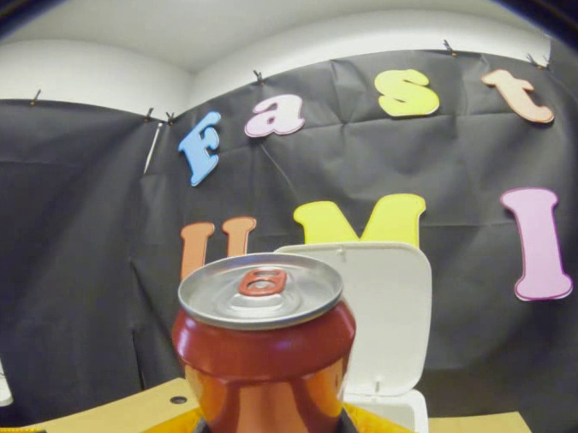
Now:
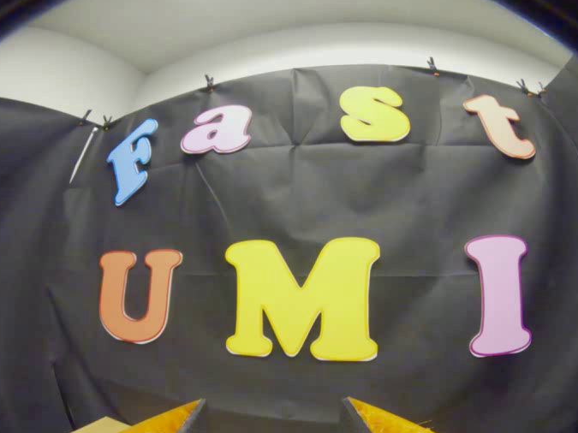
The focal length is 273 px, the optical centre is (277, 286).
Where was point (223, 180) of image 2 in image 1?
[286, 156]
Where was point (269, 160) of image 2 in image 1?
[323, 137]
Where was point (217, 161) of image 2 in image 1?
[279, 141]
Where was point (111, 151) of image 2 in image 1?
[181, 141]
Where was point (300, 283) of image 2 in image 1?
[359, 235]
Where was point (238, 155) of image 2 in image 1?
[296, 135]
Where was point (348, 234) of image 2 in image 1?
[397, 192]
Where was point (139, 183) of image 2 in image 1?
[211, 165]
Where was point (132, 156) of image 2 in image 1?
[201, 143]
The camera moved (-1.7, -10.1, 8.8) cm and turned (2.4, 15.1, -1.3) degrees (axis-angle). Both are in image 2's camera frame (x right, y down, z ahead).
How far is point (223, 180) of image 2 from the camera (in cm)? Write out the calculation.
Match in image 1: (286, 156)
Lens distortion: too large to triangulate
Depth ≈ 66.9 cm
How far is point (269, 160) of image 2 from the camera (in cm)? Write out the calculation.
Match in image 1: (323, 137)
Lens distortion: too large to triangulate
Depth ≈ 64.7 cm
